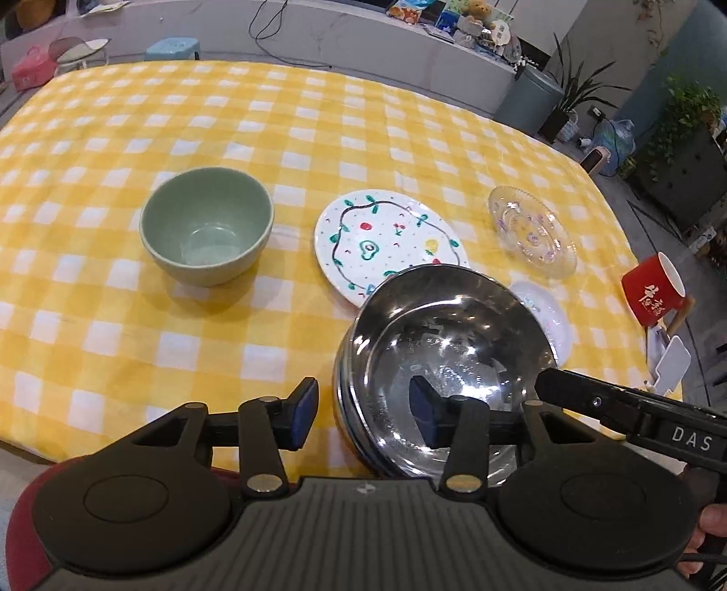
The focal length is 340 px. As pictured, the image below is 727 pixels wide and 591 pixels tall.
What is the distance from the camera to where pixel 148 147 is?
0.286 metres

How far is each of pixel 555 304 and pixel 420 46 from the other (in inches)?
62.01

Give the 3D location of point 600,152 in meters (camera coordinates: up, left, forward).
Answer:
(0.896, -1.393, 1.495)

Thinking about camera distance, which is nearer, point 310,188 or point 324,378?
point 324,378

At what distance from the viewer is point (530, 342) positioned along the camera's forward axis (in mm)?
165

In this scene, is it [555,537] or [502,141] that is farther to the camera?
[502,141]

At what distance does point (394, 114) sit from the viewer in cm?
44.6

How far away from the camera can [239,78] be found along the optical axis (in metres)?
0.396

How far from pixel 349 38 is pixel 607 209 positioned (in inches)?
54.42

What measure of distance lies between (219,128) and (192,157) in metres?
0.061

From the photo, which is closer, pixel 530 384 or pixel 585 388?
pixel 585 388

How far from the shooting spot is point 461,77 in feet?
4.659

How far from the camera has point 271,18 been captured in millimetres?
1095

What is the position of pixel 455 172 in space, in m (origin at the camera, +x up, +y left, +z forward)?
(0.172, -0.118, 0.410)

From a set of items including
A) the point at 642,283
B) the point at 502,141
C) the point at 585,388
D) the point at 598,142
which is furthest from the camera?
the point at 598,142

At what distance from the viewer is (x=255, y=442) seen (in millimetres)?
76

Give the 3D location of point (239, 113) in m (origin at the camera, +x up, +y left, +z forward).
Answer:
(0.234, 0.154, 0.351)

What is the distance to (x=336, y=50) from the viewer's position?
128.7 cm

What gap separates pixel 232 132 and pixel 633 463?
1.369ft

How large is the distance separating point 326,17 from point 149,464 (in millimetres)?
1725

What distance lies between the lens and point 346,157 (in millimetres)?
358

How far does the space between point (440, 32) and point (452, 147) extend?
4.908 ft

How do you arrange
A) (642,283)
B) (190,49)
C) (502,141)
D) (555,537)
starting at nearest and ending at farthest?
1. (555,537)
2. (642,283)
3. (502,141)
4. (190,49)
